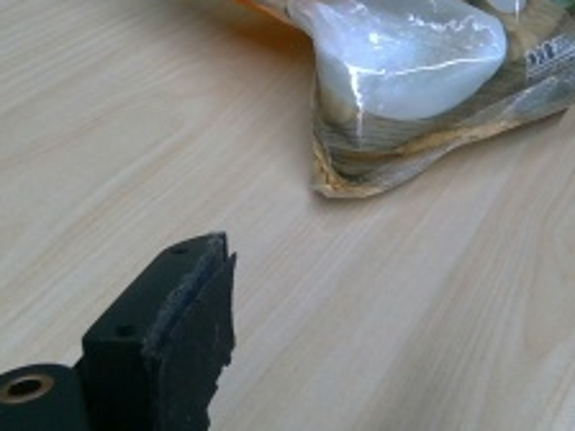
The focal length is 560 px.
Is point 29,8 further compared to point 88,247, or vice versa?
point 29,8

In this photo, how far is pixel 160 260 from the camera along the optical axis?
0.09 m

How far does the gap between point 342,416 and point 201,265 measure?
90 mm

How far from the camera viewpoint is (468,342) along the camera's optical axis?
0.17 m

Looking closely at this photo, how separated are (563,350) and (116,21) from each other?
249 millimetres

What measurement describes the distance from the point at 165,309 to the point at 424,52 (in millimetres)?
171

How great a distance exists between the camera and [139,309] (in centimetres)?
7.7

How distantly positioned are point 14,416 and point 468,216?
0.18 metres

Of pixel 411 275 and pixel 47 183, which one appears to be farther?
pixel 47 183

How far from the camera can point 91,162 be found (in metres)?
0.22

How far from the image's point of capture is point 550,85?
22.7 cm

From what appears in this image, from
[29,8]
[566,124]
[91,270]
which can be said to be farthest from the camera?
[29,8]

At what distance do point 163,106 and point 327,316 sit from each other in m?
0.12

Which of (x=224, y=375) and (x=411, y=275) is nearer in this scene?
(x=224, y=375)

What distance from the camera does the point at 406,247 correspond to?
0.20m

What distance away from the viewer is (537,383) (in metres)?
0.16

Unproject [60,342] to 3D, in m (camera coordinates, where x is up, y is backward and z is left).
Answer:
(-0.038, -0.173, 0.067)

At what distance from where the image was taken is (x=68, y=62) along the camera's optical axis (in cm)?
26.3

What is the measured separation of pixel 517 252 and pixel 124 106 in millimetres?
170

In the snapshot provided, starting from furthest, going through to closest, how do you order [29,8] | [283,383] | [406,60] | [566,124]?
[29,8]
[566,124]
[406,60]
[283,383]

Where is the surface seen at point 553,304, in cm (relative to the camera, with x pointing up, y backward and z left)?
(-3.1, -18.2, -9.2)

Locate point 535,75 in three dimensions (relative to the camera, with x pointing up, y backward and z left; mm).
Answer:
(59, -222, -103)

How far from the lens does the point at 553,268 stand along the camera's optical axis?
19.3 centimetres
